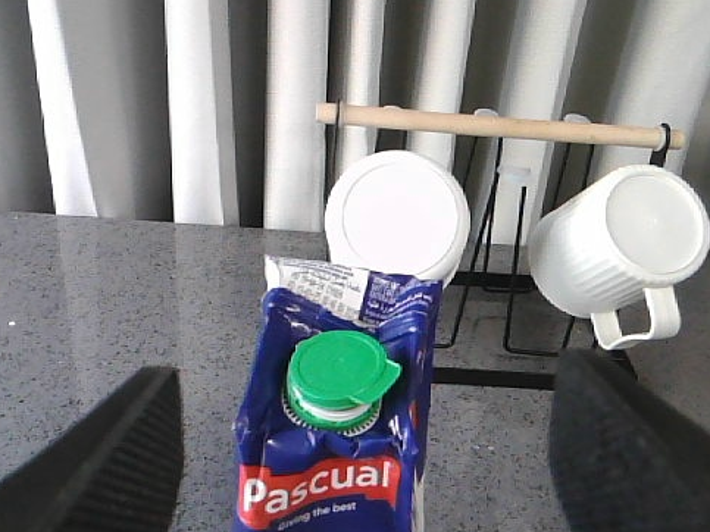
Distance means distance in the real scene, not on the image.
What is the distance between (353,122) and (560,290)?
0.577ft

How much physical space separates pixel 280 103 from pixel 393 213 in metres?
0.219

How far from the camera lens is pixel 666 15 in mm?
550

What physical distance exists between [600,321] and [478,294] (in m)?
0.130

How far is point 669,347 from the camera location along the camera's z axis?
0.578 meters

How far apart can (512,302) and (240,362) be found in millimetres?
215

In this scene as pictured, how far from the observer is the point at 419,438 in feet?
0.729

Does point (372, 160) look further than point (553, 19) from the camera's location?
No

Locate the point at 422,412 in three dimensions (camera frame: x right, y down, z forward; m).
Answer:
(0.021, 0.046, 0.230)

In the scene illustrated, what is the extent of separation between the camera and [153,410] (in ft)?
0.325

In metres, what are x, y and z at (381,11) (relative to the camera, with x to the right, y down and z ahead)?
(0.020, -0.192, 0.533)

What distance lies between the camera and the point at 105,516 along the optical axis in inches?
3.32

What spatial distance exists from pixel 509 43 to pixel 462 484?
13.53 inches

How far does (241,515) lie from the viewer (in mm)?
222

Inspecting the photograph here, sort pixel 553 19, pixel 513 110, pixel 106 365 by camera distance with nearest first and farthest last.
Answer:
pixel 106 365 → pixel 553 19 → pixel 513 110

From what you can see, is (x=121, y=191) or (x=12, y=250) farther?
(x=121, y=191)

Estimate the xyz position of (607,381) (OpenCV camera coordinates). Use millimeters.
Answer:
(33, 15, 95)

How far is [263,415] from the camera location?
0.220 meters

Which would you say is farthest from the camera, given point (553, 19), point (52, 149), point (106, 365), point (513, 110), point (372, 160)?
point (52, 149)

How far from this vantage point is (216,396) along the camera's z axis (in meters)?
0.485

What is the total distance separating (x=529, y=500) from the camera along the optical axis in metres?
0.427

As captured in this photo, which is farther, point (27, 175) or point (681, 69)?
point (27, 175)

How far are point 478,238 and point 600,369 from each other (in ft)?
1.546
